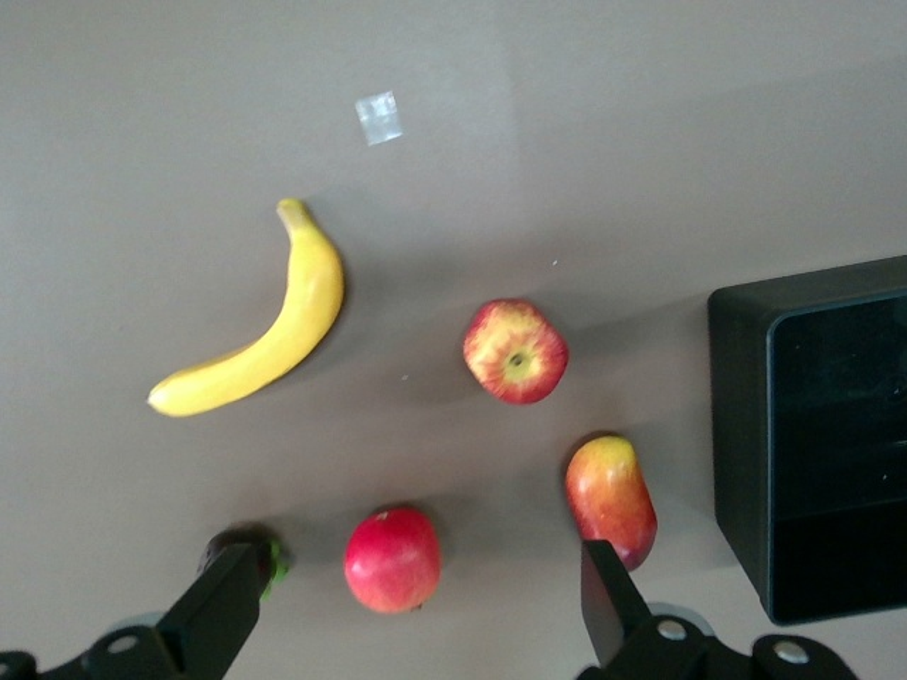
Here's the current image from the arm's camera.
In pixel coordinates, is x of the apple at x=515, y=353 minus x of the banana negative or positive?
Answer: positive
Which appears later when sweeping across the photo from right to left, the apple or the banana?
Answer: the banana
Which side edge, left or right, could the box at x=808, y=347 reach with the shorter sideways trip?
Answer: right
